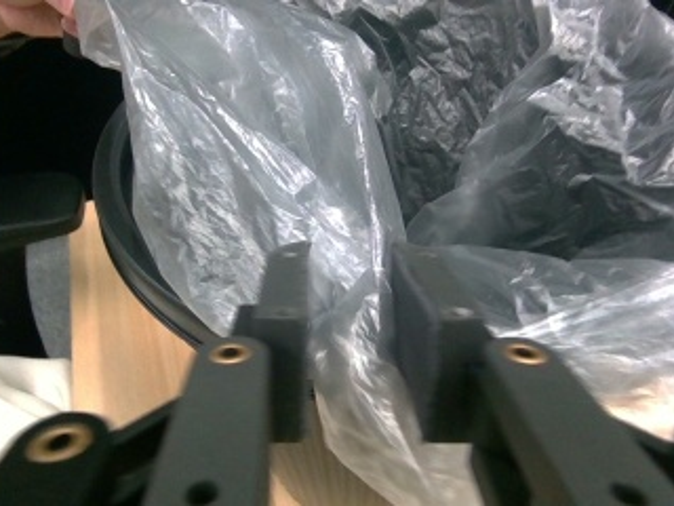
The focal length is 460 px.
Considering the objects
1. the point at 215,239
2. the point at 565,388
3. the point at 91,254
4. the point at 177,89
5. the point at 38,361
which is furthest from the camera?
the point at 91,254

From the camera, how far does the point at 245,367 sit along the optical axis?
67 mm

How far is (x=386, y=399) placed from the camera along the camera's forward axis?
92 millimetres

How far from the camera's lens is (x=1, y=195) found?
41.5cm

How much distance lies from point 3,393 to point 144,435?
0.424 m

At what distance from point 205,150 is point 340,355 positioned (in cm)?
7.8

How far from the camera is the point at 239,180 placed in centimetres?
13.4

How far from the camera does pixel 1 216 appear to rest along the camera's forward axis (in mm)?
394

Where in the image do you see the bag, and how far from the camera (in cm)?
(236, 159), 13.8 cm

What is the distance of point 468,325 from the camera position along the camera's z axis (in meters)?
0.077

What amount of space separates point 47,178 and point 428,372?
47.5cm

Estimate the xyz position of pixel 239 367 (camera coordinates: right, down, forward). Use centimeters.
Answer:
(-1.5, 1.7, 6.7)

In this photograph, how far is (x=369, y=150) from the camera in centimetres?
15.7

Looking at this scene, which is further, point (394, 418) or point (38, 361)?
point (38, 361)

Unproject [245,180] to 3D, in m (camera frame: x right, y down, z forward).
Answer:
(-0.027, -0.021, 0.134)

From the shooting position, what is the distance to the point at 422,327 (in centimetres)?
8.3

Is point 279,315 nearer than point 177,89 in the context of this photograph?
Yes

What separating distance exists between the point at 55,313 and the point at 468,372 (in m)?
1.357
